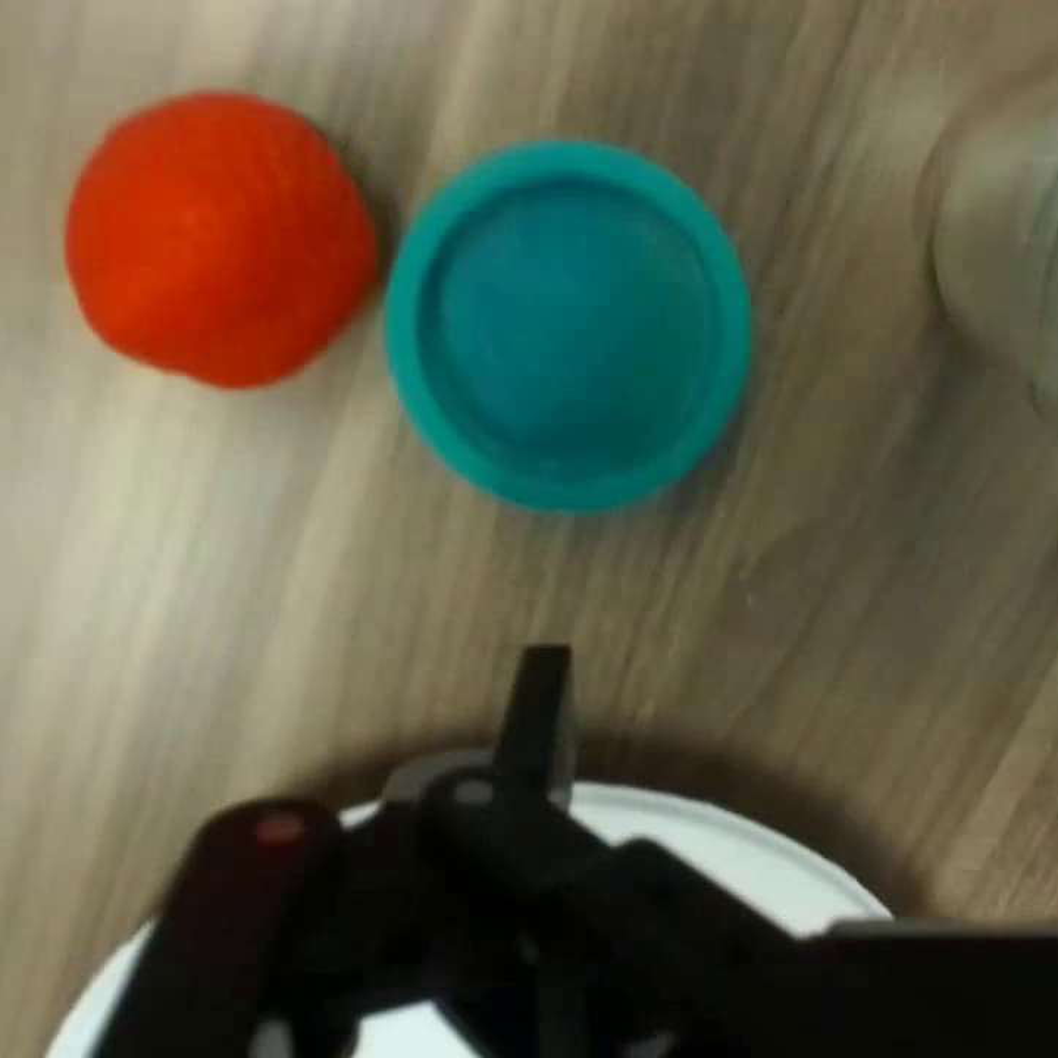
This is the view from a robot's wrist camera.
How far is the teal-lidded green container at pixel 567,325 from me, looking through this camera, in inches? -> 6.0in
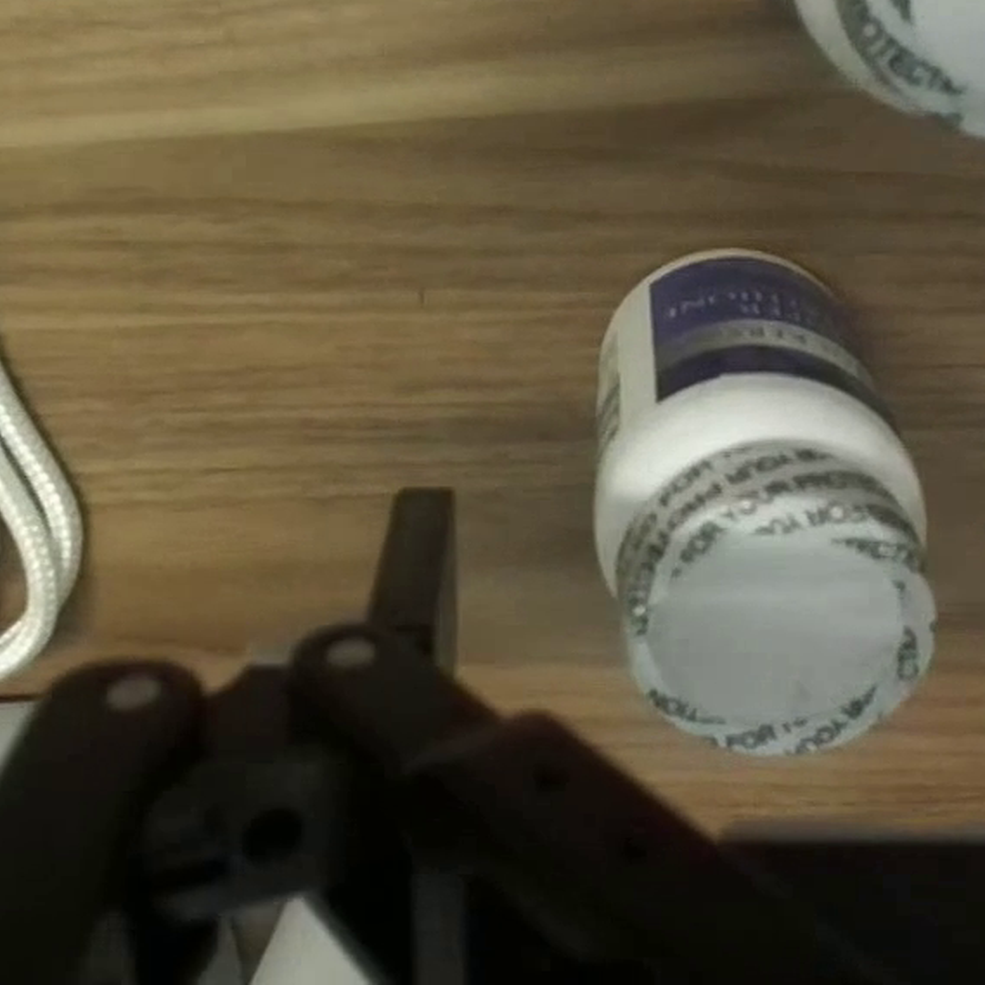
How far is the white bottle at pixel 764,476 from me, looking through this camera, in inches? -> 6.1in
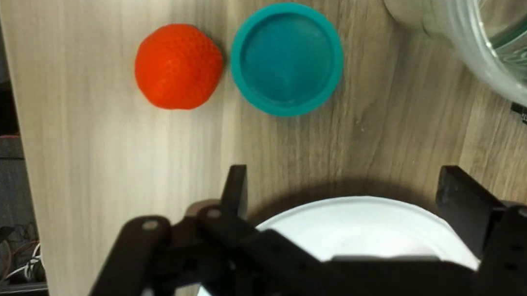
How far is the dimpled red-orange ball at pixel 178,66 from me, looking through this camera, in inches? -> 6.5in
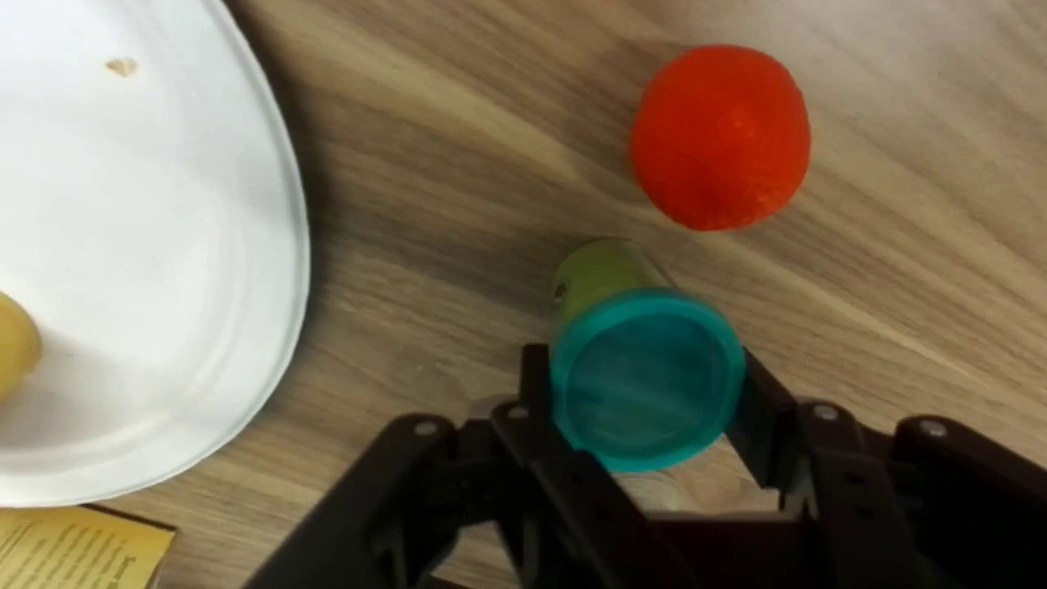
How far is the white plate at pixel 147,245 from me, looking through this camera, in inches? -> 7.1in
